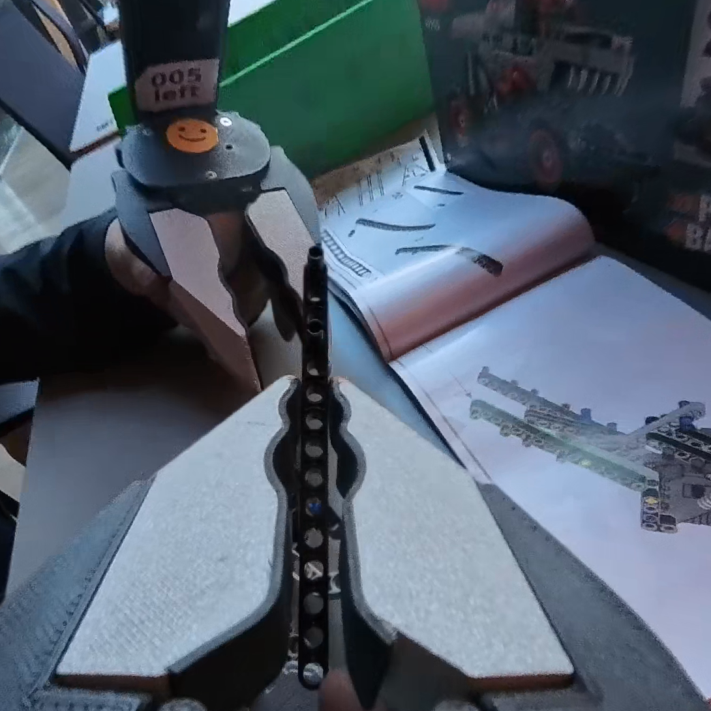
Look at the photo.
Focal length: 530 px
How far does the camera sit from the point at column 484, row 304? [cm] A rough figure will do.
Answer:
Its depth is about 30 centimetres.
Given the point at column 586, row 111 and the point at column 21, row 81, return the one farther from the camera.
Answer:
The point at column 21, row 81.
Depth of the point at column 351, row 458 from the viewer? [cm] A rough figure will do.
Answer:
Estimated at 10 centimetres.
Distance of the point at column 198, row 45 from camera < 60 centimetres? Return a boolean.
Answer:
true
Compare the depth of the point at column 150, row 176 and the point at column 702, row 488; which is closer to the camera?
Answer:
That's the point at column 702, row 488.
